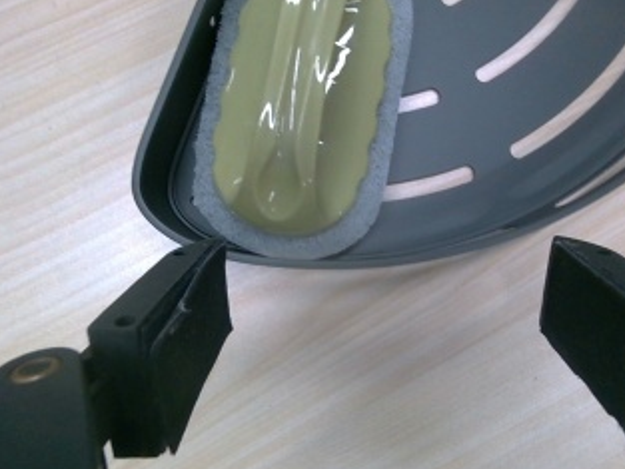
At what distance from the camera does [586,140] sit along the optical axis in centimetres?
20.3

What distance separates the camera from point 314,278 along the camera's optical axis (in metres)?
0.202

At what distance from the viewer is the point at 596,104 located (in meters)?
0.204

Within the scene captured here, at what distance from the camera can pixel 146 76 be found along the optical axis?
0.673 ft

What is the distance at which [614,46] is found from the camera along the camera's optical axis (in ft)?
0.670

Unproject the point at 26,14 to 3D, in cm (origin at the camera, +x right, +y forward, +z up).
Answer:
(-12.9, 20.5, 10.0)

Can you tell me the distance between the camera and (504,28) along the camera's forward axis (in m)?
0.205

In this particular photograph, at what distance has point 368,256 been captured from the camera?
19.5cm

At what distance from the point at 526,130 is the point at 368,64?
0.290ft

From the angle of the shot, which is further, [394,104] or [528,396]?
[528,396]

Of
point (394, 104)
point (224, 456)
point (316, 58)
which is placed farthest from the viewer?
point (224, 456)

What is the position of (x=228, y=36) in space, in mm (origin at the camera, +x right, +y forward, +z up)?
(-35, 185, 83)

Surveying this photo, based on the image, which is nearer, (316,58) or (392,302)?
(316,58)

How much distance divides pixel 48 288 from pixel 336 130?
0.148 metres

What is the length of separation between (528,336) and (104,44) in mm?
242

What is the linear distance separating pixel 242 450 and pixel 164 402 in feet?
0.497

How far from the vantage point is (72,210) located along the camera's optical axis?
0.670ft

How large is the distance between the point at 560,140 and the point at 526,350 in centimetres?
10.4

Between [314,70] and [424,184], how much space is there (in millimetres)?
77

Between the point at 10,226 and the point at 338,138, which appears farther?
the point at 10,226

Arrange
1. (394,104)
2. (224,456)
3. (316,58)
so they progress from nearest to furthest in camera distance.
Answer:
(316,58) < (394,104) < (224,456)

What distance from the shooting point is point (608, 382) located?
0.242 ft

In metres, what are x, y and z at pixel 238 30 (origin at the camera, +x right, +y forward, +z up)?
(-0.030, 0.178, 0.083)
